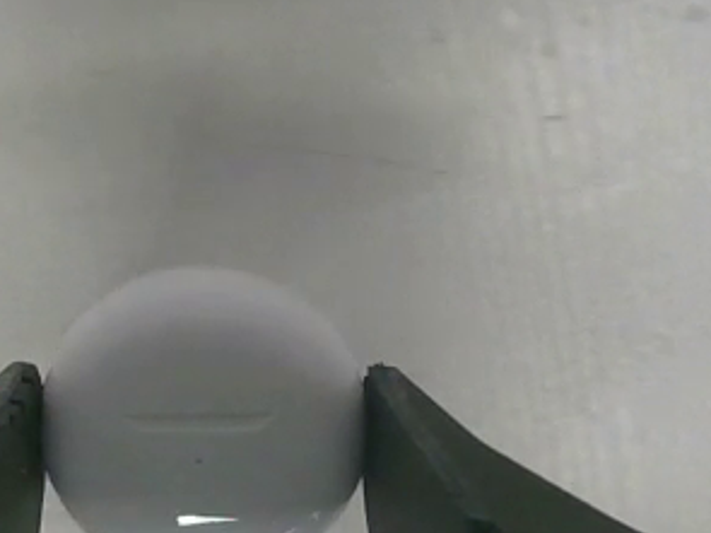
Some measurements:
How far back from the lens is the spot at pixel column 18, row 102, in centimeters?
17.5
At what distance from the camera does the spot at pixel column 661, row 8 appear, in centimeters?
17.5
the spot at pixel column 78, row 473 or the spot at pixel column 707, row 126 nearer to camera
spot at pixel column 78, row 473
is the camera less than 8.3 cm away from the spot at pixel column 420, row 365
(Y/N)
N
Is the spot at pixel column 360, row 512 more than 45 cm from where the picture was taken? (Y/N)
N
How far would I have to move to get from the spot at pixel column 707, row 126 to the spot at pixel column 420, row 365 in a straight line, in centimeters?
6.8
